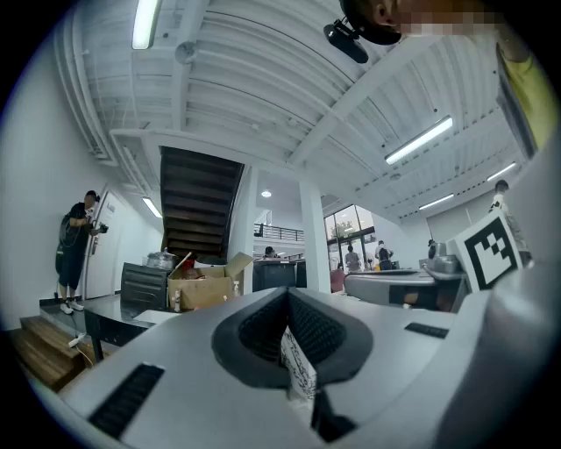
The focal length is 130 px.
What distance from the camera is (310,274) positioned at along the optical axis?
65.26 inches

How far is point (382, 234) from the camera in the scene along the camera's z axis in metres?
5.23

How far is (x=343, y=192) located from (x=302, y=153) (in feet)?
4.71

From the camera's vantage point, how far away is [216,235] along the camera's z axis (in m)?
2.73

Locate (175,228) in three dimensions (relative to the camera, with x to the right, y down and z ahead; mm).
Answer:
(-2074, 94, 2183)

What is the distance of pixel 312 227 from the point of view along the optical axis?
1.77 metres

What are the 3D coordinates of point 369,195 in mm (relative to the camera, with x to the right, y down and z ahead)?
(2295, -727, 3067)

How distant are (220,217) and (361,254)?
666.0 centimetres

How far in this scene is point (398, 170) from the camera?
2020mm

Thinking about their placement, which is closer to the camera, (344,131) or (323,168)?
(344,131)

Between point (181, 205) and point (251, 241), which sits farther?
point (181, 205)

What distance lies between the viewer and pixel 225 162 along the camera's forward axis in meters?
1.87

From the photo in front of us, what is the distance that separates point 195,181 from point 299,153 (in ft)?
5.62

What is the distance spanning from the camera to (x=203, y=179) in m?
1.87

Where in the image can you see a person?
(75, 249)

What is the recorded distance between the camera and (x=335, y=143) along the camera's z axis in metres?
1.71

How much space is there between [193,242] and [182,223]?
55.5 cm
